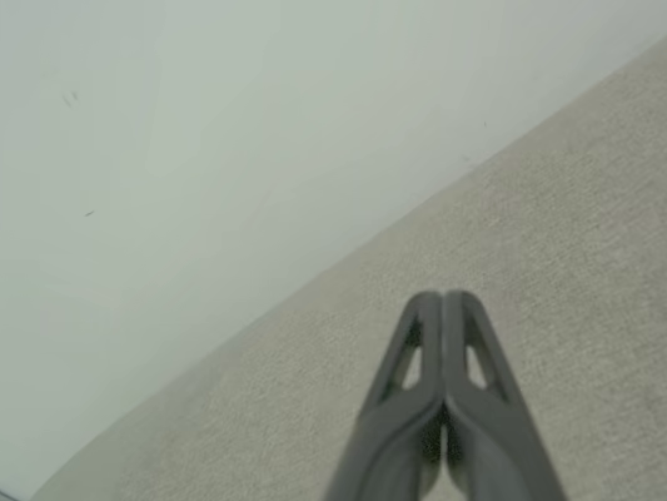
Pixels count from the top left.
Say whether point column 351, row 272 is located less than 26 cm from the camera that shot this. No
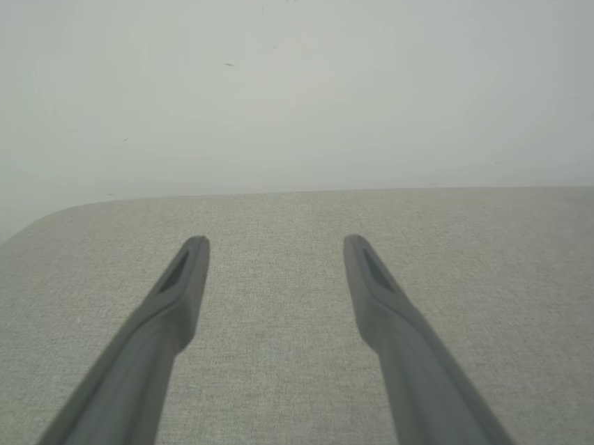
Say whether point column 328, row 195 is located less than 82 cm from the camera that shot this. Yes
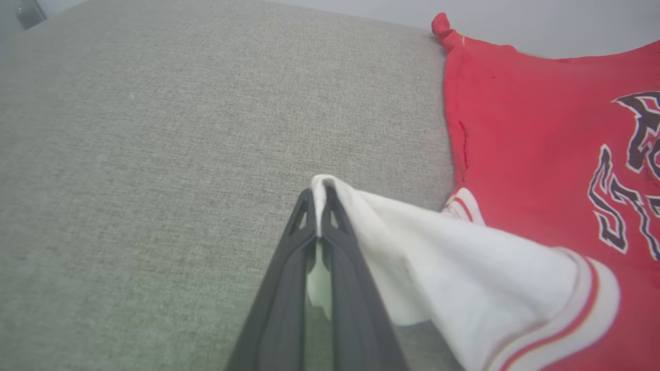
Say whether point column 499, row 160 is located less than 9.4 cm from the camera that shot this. No
